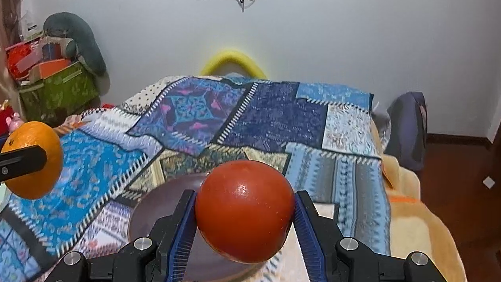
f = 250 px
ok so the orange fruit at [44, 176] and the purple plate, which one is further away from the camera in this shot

The purple plate is further away.

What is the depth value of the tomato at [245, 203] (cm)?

Maybe 9.7 cm.

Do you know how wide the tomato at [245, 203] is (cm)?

4.4 cm

